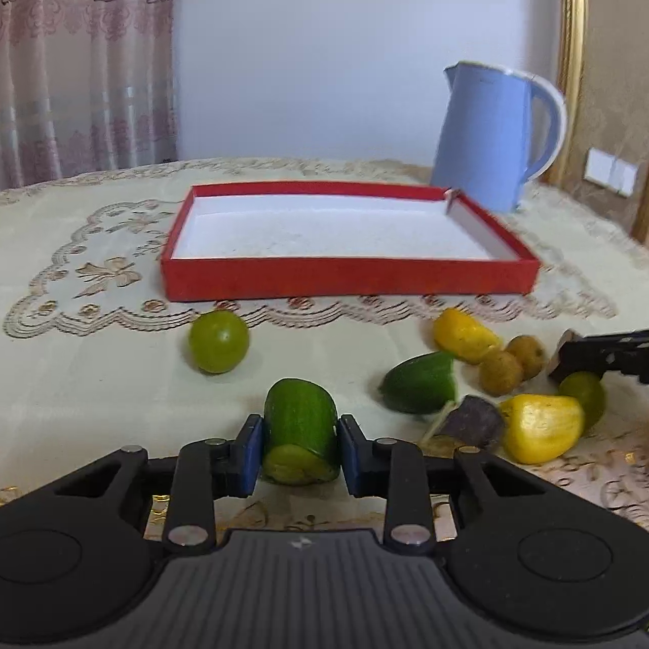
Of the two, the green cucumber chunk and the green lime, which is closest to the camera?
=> the green cucumber chunk
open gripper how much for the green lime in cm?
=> 3.4 cm
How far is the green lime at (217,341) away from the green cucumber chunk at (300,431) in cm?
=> 8.4 cm
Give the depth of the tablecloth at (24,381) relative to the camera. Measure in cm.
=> 18.9 cm
